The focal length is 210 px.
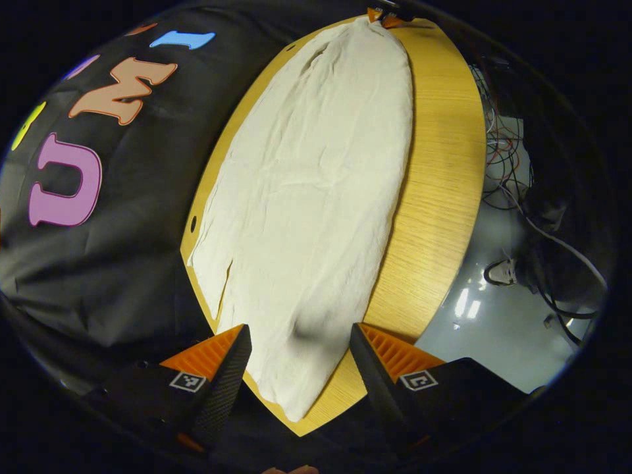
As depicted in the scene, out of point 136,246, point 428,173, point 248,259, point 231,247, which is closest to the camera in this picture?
point 428,173

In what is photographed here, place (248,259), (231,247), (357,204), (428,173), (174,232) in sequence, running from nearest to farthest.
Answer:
1. (428,173)
2. (357,204)
3. (248,259)
4. (231,247)
5. (174,232)

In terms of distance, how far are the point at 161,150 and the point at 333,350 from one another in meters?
0.74

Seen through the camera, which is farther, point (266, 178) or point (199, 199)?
point (199, 199)

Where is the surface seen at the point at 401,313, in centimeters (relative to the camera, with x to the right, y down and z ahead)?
(5.3, 5.3, 11.4)

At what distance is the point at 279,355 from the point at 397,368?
134mm

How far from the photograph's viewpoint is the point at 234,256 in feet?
0.91

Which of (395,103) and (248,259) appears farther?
(248,259)

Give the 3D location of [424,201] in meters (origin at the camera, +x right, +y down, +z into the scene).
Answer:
(0.067, -0.025, 0.117)

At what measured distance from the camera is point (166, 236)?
0.59 m

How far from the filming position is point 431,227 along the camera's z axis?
0.11m

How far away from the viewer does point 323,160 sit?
0.18 meters

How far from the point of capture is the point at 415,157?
12.3cm

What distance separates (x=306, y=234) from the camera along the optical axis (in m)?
0.18

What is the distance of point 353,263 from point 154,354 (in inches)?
31.98

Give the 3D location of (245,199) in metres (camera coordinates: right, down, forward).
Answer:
(-0.100, -0.061, 0.285)

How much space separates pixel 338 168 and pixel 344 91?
0.380 feet

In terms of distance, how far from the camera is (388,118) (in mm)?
132

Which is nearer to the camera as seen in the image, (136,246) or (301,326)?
(301,326)

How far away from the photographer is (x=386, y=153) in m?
0.13

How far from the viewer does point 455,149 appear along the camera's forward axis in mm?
102

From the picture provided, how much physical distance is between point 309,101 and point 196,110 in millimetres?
587

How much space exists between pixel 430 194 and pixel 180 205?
728 mm
